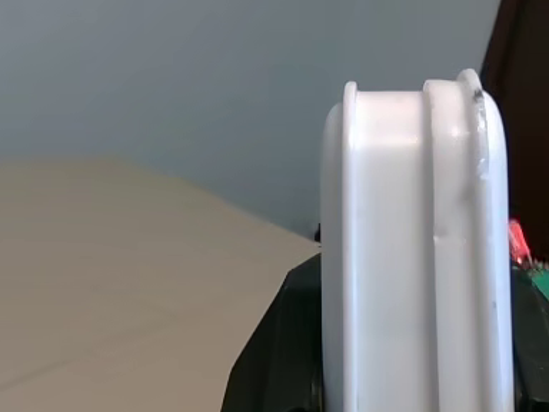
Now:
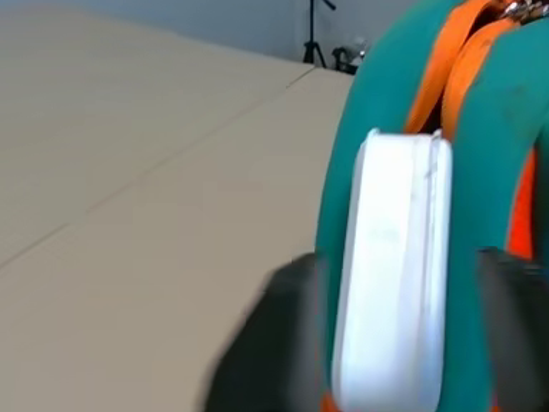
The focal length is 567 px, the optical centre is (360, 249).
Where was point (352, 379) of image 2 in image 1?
out of view
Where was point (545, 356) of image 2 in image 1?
on the gripper
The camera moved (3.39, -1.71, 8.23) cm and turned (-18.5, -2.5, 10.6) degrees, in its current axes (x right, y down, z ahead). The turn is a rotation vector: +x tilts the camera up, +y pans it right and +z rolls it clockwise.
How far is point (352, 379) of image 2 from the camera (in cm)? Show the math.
Same point in image 1: out of view, so can't triangulate
Estimated depth ≈ 15.6 cm
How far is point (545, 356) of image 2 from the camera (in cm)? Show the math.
Same point in image 1: it moves with the camera, so can't triangulate
Estimated depth ≈ 8.4 cm
